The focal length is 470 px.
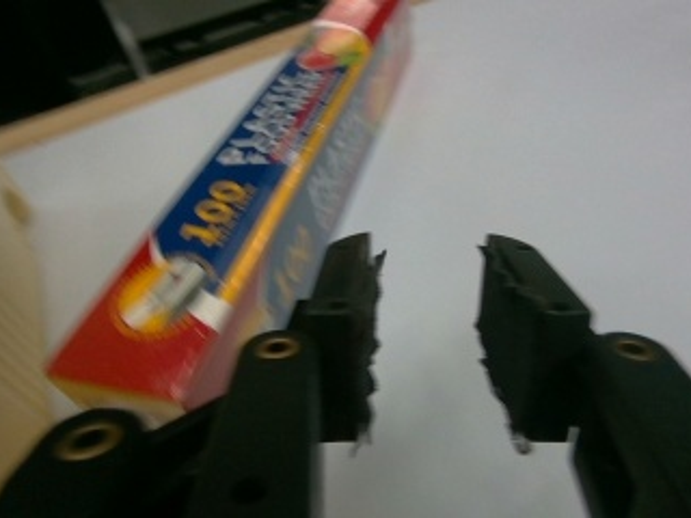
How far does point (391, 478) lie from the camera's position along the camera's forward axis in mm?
166

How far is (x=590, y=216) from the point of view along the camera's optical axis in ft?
0.768

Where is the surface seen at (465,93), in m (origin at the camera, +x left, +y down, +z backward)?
(-0.087, -0.120, -0.333)

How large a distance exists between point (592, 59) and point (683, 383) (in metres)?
0.355

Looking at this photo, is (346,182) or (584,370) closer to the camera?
(584,370)

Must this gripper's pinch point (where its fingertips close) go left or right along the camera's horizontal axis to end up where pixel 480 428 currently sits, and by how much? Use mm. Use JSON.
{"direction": "right", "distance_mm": 32}

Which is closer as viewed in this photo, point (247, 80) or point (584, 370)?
point (584, 370)

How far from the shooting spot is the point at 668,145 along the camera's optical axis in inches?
10.25

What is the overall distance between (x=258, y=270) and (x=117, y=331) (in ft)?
0.165

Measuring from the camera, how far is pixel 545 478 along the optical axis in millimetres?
157

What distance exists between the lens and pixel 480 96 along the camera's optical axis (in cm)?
32.7

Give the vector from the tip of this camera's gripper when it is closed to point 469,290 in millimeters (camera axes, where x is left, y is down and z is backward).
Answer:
(-39, 7, -104)

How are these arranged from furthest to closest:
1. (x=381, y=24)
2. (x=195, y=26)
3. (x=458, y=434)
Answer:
(x=195, y=26)
(x=381, y=24)
(x=458, y=434)

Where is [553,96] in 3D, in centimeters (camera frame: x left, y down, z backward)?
(-14.4, -11.3, -31.3)

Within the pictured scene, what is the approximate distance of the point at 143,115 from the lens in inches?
15.02

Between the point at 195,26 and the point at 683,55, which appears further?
the point at 195,26

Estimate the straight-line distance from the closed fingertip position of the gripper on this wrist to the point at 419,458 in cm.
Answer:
8.7

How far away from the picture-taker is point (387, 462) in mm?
170

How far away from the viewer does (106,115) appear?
0.391 m

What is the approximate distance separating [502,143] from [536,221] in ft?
0.234

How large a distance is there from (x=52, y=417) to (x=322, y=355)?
0.179 metres

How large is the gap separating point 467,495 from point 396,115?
248mm

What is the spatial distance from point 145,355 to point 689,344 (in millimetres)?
205

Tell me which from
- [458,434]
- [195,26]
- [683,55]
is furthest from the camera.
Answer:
[195,26]

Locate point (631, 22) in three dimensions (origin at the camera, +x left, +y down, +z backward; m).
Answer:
(-0.239, -0.198, -0.370)

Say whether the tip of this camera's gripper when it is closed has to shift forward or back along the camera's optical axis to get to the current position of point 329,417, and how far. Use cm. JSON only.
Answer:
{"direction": "back", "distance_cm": 2.7}

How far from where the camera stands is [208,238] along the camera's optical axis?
0.184 metres
